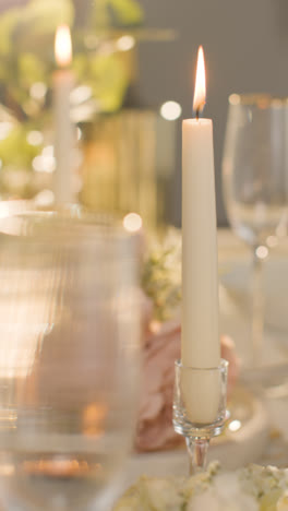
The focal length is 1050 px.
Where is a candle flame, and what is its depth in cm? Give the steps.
Location: (200, 83)
Endpoints: (198, 116), (201, 46)
Apparent span = sqrt((201 - 198)^2 + (116 - 46)^2) = 70 px
True span ≈ 4.5 cm
Distance = focal length * true span / apparent span = 1050 * 4.5 / 70 = 67.5 cm
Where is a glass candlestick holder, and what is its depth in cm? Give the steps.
Location: (200, 408)
Endpoints: (194, 473), (202, 369)
Apparent span = sqrt((202 - 194)^2 + (473 - 369)^2) = 104 px
True span ≈ 6.4 cm
Distance = focal length * true span / apparent span = 1050 * 6.4 / 104 = 64.6 cm
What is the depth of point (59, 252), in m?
0.55
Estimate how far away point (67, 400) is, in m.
0.55
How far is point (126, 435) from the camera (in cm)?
56.6
